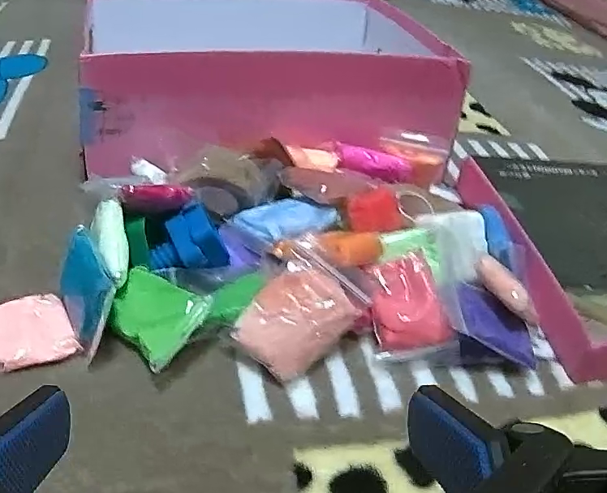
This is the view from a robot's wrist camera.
Q1. Locate an open pink box with one point. Answer in JSON.
A1. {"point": [270, 80]}

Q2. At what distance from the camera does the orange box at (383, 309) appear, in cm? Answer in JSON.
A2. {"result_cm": null}

